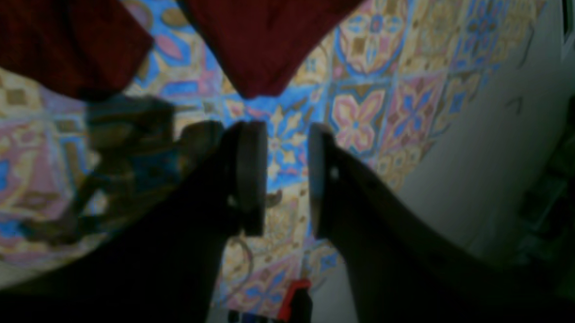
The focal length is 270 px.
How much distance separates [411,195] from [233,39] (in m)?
0.329

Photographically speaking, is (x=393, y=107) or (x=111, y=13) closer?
(x=111, y=13)

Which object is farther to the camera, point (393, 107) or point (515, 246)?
point (515, 246)

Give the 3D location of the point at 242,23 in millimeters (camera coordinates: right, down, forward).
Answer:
(-26, -80, 154)

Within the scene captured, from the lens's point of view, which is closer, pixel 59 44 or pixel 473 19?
pixel 59 44

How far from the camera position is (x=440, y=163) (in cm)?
39.1

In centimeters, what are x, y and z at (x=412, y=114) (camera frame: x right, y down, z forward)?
(13.9, -5.2, 30.2)

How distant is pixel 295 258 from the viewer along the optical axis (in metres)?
0.293

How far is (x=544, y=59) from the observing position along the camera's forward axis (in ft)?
1.483

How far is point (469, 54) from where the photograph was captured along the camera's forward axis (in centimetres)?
31.4

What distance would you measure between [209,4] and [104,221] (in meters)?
0.144

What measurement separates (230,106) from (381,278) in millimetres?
146

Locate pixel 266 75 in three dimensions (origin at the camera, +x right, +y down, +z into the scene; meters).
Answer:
(-0.014, -0.058, 0.180)

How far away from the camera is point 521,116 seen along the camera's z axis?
1.643ft

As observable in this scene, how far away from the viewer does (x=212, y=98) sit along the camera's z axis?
0.173m

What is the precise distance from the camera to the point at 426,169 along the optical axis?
0.375 meters

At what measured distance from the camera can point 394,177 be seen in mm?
338

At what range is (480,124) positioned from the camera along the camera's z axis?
16.29 inches

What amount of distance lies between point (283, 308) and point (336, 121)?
0.742 ft

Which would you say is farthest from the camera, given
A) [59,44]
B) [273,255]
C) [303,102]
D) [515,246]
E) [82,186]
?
[515,246]

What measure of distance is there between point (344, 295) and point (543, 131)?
619mm

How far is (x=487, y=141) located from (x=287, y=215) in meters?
0.401

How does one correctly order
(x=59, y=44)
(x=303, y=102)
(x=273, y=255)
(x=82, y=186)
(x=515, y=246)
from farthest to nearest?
1. (x=515, y=246)
2. (x=273, y=255)
3. (x=303, y=102)
4. (x=82, y=186)
5. (x=59, y=44)
